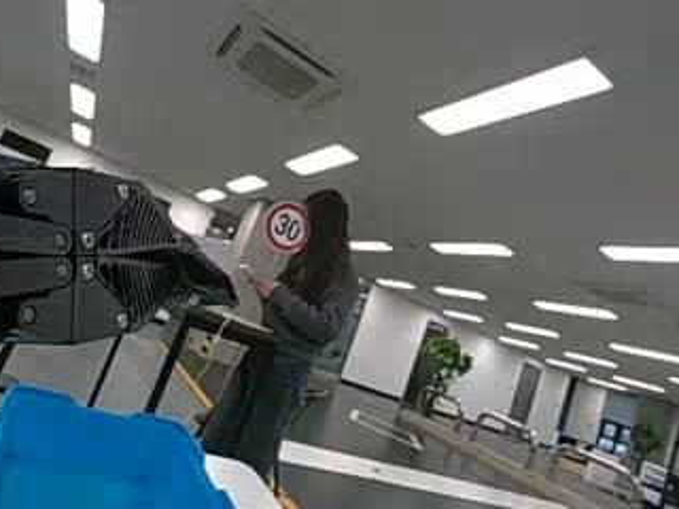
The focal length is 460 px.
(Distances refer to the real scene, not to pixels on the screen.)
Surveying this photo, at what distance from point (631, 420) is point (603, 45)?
5952mm

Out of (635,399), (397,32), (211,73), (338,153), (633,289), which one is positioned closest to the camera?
(397,32)

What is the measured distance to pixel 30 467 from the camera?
1.818 feet

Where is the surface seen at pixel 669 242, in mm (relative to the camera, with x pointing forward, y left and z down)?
(3721, -2612, -94)

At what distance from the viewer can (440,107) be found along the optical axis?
304.1 centimetres

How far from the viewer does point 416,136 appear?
3.542 metres

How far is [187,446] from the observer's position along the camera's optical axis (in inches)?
24.21

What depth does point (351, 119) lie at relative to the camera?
3635mm

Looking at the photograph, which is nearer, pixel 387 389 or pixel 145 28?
pixel 145 28

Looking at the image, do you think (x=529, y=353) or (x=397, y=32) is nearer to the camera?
(x=397, y=32)

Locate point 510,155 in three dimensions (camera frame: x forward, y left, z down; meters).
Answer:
(3.345, -1.223, -0.710)

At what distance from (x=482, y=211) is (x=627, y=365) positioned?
4.013m

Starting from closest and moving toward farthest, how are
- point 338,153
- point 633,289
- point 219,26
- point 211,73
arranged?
point 219,26 → point 211,73 → point 338,153 → point 633,289

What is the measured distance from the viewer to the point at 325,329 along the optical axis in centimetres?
179.5

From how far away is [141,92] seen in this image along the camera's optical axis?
4.371 m

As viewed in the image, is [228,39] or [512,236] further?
[512,236]

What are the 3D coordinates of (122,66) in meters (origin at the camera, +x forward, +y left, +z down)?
(3.998, 1.937, -1.674)

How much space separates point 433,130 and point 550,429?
5.083m

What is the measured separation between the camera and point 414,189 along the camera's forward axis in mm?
4446

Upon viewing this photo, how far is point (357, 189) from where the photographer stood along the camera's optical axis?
4.919 metres

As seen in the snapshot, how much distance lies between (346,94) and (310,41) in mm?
512

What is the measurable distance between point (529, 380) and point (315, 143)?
4.816m

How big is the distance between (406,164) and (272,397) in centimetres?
276.6
